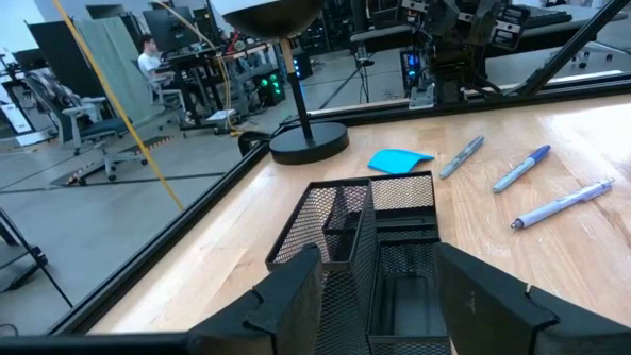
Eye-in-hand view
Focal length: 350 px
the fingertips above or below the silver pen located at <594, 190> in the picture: Below.
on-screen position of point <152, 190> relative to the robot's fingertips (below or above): Above.
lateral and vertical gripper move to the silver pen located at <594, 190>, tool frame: 10.3 inches to the right; 2.6 inches down.
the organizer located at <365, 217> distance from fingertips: 6.2 inches.
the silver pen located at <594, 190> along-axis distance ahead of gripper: 10.0 inches.
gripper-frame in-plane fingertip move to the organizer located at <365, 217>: 0.2 inches to the right; 2.1 inches down.
